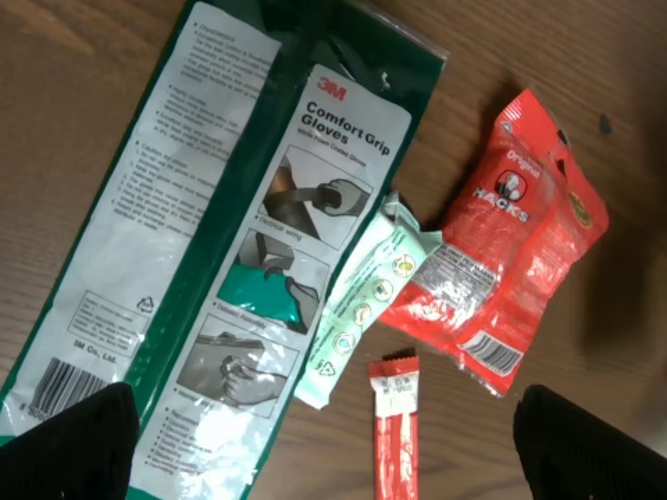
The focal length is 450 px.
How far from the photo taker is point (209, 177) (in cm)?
22.9

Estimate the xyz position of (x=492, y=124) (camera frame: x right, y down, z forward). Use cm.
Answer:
(10.5, -8.3, 30.0)

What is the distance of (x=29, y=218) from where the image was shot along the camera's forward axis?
22.2 centimetres

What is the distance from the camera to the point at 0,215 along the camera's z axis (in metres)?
0.218

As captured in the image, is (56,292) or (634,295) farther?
(634,295)

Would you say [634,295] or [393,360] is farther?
[634,295]

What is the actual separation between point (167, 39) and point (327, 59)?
85 mm

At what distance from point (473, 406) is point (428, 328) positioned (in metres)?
0.083

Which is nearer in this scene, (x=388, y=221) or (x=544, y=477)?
(x=544, y=477)

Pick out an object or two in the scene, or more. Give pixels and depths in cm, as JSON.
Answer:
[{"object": "green glove pack", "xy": [210, 250], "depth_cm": 22.7}]

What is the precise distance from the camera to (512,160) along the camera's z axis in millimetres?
267

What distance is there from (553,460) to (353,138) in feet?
0.609

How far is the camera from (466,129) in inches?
11.60

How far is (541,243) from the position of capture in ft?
0.890

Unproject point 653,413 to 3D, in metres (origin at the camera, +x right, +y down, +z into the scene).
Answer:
(0.262, 0.134, 0.372)

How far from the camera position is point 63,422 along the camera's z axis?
7.5 cm

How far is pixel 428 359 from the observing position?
0.301m
